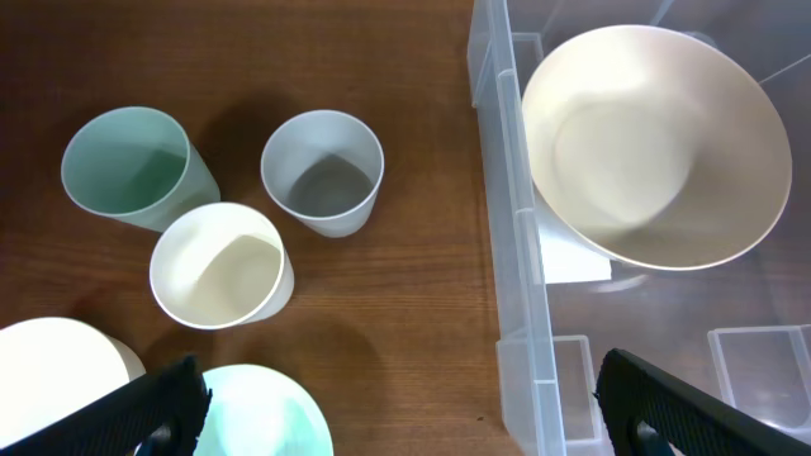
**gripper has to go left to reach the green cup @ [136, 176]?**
Yep

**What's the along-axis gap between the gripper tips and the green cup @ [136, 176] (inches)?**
8.8

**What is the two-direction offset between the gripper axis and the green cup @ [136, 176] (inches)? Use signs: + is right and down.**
(-8.1, 1.1)

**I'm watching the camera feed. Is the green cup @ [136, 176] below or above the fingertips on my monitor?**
Above

